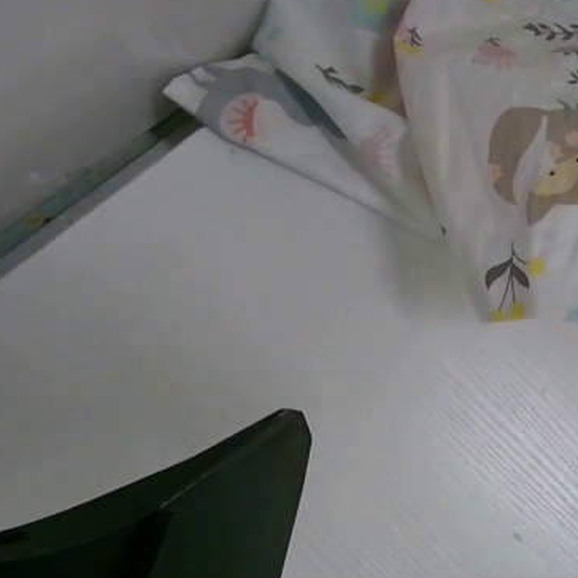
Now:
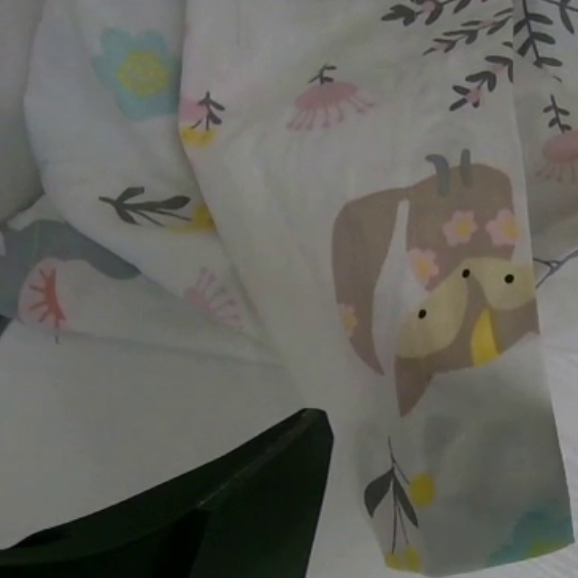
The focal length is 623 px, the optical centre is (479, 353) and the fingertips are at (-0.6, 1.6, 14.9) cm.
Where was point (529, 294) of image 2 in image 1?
out of view
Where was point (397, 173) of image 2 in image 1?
[541, 102]
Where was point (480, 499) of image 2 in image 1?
[568, 277]
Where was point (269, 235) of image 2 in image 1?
[446, 116]
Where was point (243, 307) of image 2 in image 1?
[397, 162]
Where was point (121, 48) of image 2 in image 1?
out of view
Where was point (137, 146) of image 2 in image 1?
[342, 45]
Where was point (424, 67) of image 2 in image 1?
[553, 58]
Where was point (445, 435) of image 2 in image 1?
[555, 237]
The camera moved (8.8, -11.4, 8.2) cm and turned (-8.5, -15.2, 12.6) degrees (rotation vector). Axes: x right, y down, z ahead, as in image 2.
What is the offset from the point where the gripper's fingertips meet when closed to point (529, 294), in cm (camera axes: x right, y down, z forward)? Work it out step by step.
In image 1: out of view, so can't triangulate
Estimated depth ≈ 14.3 cm
Right of the camera = (x - centre x) * depth / focal length = (529 - 479) * 14.3 / 623 = 1.1 cm
Down from the camera = (y - centre y) * depth / focal length = (294 - 353) * 14.3 / 623 = -1.4 cm
From the fingertips = (right, down, depth) - fingertips = (1.1, -1.4, 14.3) - (-0.6, 1.6, 14.9) = (1.7, -3.0, -0.6) cm
Between the fingers? no
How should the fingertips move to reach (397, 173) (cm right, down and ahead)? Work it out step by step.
In image 1: (541, 102)
Lens distortion: small
With the camera's turn undone = (541, 102) rotated by (8.5, 15.2, -12.6) degrees = (650, -59)
Parallax in x = 650 - 397 = 253 px
Pixels from centre = 650 - 479 = 171 px
Depth = (focal length * move right - pixels from centre * move ahead) / parallax = (623 * 8.8 - 171 * 8.2) / 253 = (5482.4 - 1402.2) / 253 = 4080.2 / 253 = 16.1 cm
Right of the camera = (x - centre x) * depth / focal length = (397 - 479) * 16.1 / 623 = -2.1 cm
Down from the camera = (y - centre y) * depth / focal length = (173 - 353) * 16.1 / 623 = -4.7 cm
From the fingertips = (right, down, depth) - fingertips = (-2.1, -4.7, 16.1) - (-0.6, 1.6, 14.9) = (-1.5, -6.3, 1.2) cm
Between the fingers? no
